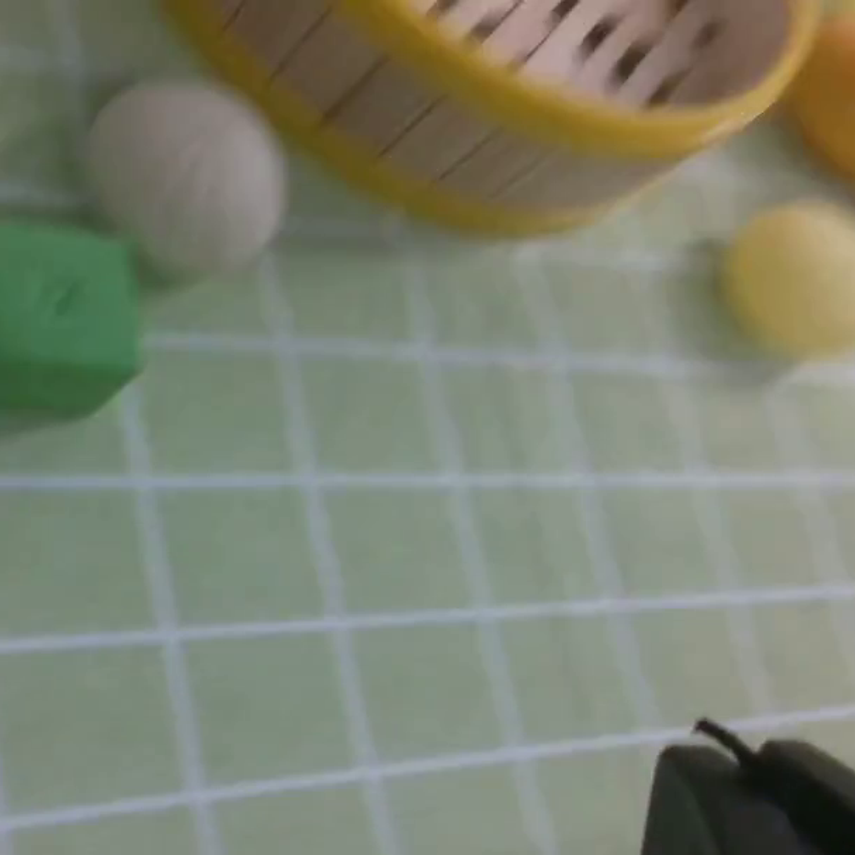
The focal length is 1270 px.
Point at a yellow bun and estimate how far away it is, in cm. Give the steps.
Location: (806, 269)
Edge pixels: (807, 202), (807, 358)
Span in the image = 358 - 202 = 156 px
Real span ≈ 5.6 cm
Depth = focal length · real span / span in the image = 1270 · 5.6 / 156 = 45.6 cm
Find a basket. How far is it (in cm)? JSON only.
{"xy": [499, 110], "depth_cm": 33.6}
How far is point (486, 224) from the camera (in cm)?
39.4
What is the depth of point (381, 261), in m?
0.388
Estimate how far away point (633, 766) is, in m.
0.369
